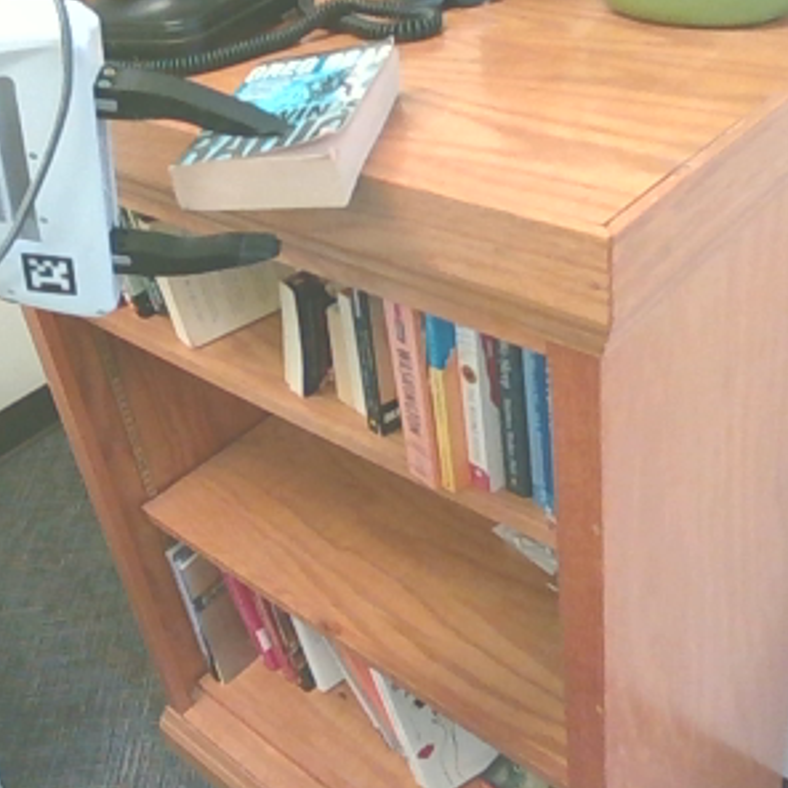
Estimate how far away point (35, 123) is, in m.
0.56
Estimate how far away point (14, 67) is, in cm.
53.5
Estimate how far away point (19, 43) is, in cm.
52.2
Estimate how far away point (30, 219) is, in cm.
61.0
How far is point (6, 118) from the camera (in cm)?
56.1
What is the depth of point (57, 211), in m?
0.60
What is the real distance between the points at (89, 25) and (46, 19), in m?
0.02
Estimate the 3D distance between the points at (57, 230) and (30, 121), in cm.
7.5
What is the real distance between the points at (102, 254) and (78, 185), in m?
0.05
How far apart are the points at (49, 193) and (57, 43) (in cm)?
9.7
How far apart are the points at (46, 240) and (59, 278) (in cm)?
2.9
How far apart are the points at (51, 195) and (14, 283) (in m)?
0.08
